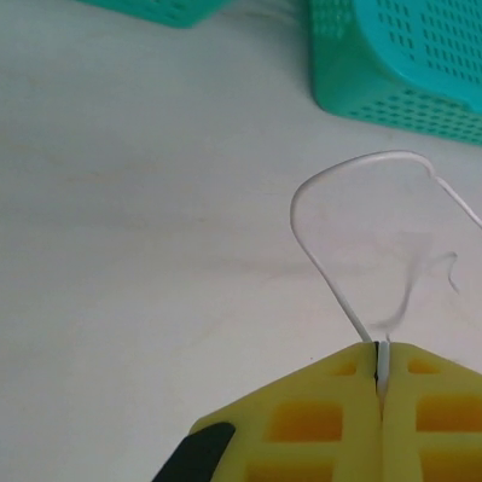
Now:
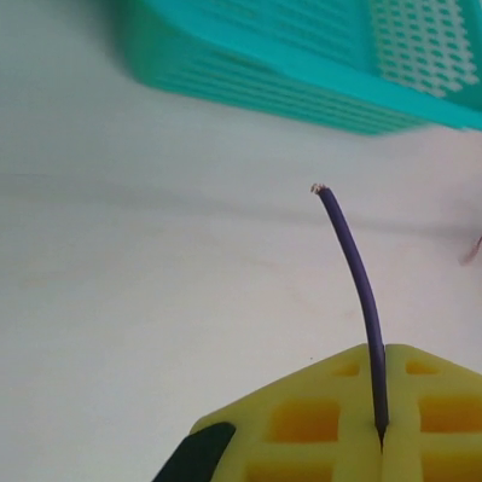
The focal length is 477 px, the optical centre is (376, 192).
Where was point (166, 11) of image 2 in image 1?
[391, 65]
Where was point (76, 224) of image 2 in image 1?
[287, 234]
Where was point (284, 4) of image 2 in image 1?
[433, 31]
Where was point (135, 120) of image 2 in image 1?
[324, 144]
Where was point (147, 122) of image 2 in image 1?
[333, 146]
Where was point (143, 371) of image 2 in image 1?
hidden
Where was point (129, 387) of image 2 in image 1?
hidden
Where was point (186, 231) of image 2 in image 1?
[365, 241]
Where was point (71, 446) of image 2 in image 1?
hidden
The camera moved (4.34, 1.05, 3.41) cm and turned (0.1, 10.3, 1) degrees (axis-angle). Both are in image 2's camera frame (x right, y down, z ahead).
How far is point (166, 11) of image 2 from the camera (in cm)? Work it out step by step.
Match in image 1: (391, 65)
Lens distortion: small
Without the rotation = (391, 65) rotated by (-0.1, -10.3, -1) degrees = (302, 65)
Parallax in x = 302 - 166 = 136 px
Pixels from centre = 302 - 376 = -74 px
Depth = (focal length * move right - pixels from centre * move ahead) / parallax = (477 * 4.34 - (-74) * 3.41) / 136 = (2070.18 - (-252.34)) / 136 = 2322.52 / 136 = 17.1 cm
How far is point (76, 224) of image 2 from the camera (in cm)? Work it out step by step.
Match in image 1: (287, 234)
Lens distortion: small
Without the rotation = (287, 234) rotated by (-0.1, -10.3, -1) degrees = (195, 239)
Parallax in x = 195 - 76 = 119 px
Pixels from centre = 195 - 376 = -181 px
Depth = (focal length * move right - pixels from centre * move ahead) / parallax = (477 * 4.34 - (-181) * 3.41) / 119 = (2070.18 - (-617.21)) / 119 = 2687.39 / 119 = 22.6 cm
